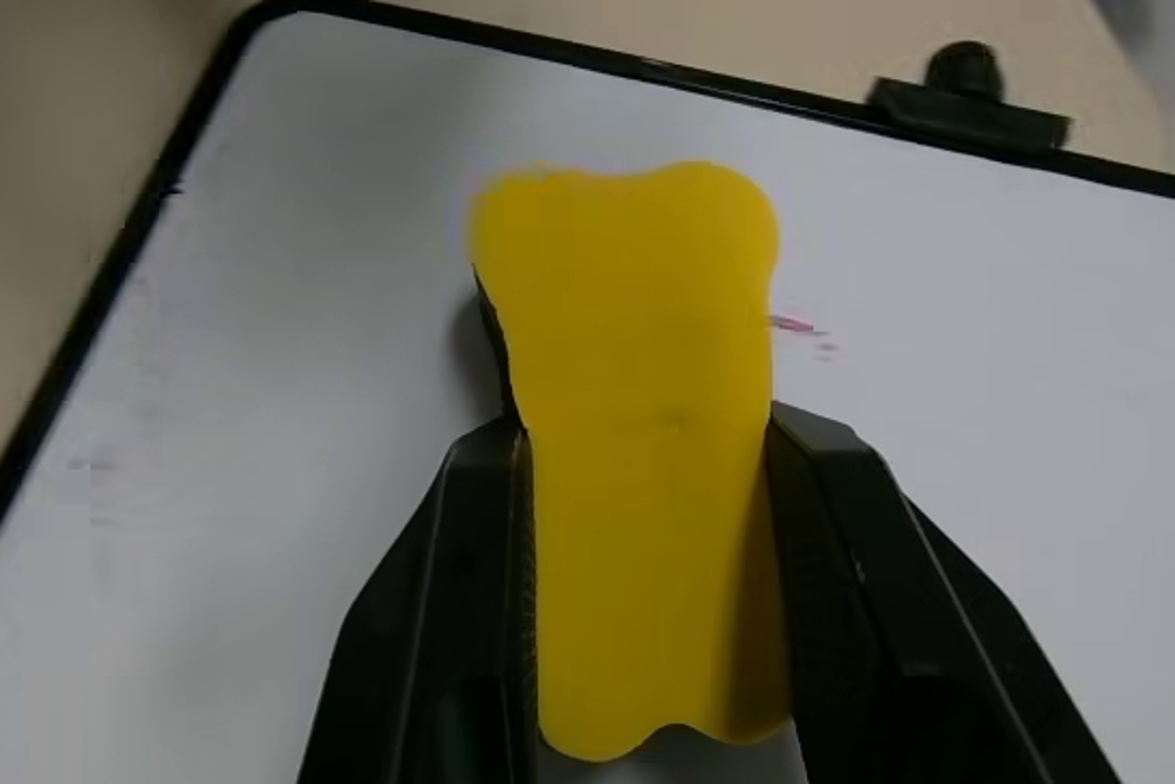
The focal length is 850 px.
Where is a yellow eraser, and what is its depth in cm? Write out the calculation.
Pixel: (627, 281)
Edge pixels: (621, 177), (646, 737)
Span in the image = sqrt((646 - 621)^2 + (737 - 177)^2) = 561 px
Actual span ≈ 6.2 cm
Distance = focal length * actual span / span in the image = 850 * 6.2 / 561 = 9.4 cm
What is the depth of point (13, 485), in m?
0.105
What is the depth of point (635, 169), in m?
0.129
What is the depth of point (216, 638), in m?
0.100
